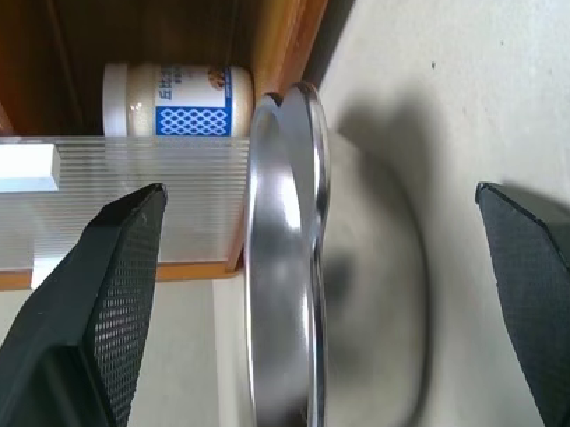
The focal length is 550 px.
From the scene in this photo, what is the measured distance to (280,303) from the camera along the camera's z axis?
0.759ft

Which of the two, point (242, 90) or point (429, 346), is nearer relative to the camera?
point (429, 346)

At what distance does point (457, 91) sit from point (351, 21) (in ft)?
0.318

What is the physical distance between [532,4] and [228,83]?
1.026 feet

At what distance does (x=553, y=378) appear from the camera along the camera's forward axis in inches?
3.21

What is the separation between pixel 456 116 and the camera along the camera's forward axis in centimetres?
14.3

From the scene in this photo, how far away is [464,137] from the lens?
139mm

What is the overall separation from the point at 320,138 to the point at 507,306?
0.051 meters

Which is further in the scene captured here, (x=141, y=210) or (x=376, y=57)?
(x=376, y=57)

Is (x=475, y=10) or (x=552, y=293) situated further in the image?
(x=475, y=10)

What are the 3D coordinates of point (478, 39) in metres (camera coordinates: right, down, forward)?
(0.047, -0.042, 0.132)

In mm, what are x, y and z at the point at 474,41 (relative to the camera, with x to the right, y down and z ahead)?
(47, -43, 134)

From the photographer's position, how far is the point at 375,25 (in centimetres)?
20.0

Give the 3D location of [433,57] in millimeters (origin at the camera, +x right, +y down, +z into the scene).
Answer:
(42, -44, 155)

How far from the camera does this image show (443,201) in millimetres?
151

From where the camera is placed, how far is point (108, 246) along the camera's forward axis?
0.083 meters

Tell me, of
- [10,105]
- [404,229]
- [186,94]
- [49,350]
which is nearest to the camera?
[49,350]

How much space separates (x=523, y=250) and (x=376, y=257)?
6.6cm

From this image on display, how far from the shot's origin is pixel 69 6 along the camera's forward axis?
1.398 ft

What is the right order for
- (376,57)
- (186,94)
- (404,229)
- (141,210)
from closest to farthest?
1. (141,210)
2. (404,229)
3. (376,57)
4. (186,94)

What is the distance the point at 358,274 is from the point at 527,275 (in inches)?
2.64

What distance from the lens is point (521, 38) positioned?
0.116 meters

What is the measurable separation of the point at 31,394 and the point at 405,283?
0.110 m
